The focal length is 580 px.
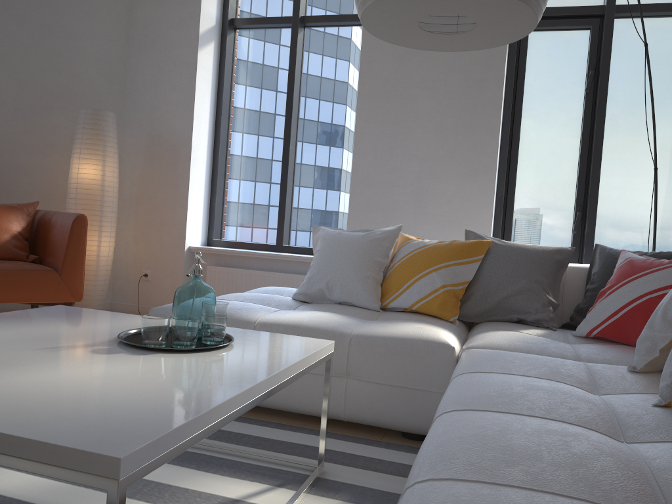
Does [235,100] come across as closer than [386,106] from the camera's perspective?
No

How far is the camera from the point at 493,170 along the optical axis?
3.88 meters

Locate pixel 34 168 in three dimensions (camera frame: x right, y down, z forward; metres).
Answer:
(-2.29, -0.64, 4.43)

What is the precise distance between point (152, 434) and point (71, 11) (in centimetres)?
448

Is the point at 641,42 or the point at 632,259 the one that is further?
the point at 641,42

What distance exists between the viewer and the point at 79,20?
451cm

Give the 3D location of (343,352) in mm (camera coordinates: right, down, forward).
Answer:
(30, 392, 2277)

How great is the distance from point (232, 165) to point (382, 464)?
3.44 meters

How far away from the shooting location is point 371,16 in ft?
5.83

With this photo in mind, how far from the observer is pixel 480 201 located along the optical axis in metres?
3.91

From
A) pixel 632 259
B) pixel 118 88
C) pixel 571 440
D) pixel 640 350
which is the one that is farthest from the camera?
pixel 118 88

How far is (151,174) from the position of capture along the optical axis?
4630 millimetres

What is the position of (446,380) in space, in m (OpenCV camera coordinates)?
(0.41, 0.48, 2.16)

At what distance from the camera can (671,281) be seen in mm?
2254

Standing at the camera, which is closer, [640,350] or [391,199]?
[640,350]

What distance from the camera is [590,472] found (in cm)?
97

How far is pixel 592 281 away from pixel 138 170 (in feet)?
11.4

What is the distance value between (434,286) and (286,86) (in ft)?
8.85

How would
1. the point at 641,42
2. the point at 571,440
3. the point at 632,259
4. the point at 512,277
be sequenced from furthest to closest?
the point at 641,42 > the point at 512,277 > the point at 632,259 > the point at 571,440

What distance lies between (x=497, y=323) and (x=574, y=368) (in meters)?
0.85

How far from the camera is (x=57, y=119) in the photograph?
14.7 feet

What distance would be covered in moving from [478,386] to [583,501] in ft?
2.09

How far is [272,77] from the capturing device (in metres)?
4.83
